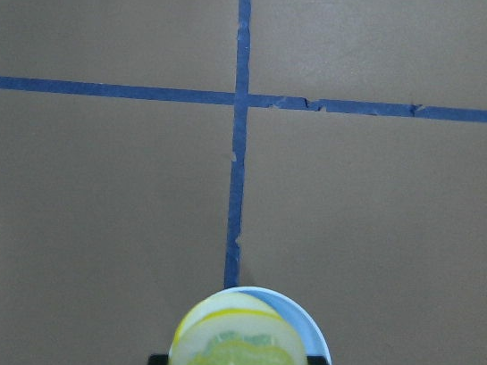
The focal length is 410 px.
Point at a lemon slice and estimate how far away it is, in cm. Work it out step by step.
Position in the image: (257, 344)
Edge pixels: (180, 339), (299, 339)
Span in the image = 299 - 180 = 119 px
Real span ≈ 3.7 cm
Depth = focal length * real span / span in the image = 410 * 3.7 / 119 = 12.7 cm
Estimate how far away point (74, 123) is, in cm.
30.3
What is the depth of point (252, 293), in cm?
21.0
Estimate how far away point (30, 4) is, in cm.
32.2
